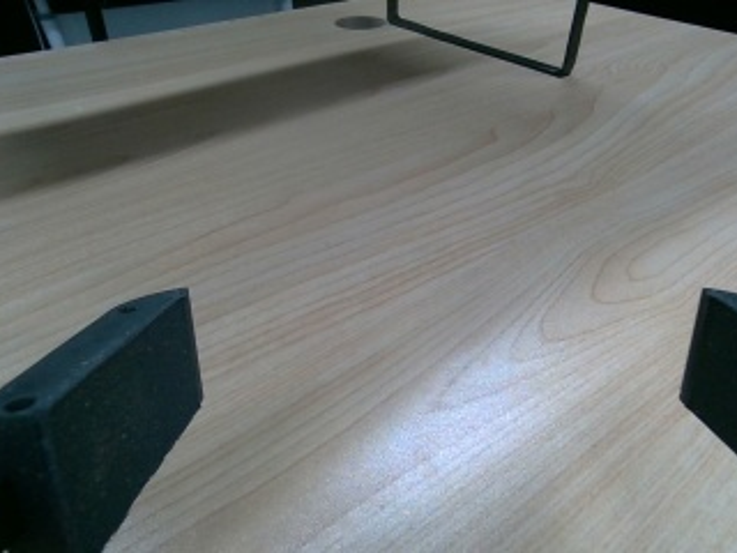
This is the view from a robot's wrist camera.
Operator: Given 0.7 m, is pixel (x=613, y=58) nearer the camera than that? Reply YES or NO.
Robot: YES
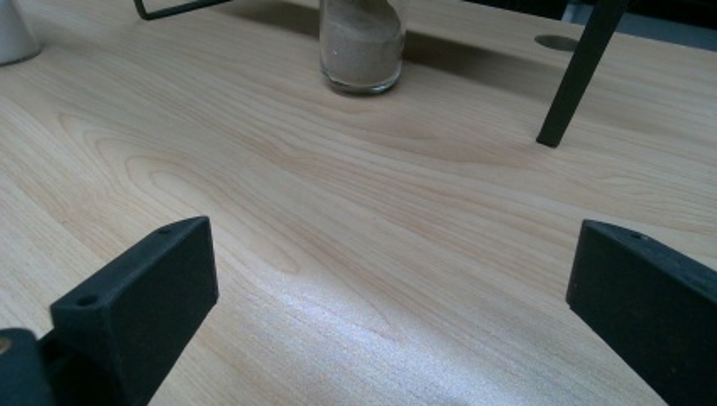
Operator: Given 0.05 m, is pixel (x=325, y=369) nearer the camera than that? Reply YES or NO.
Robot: NO
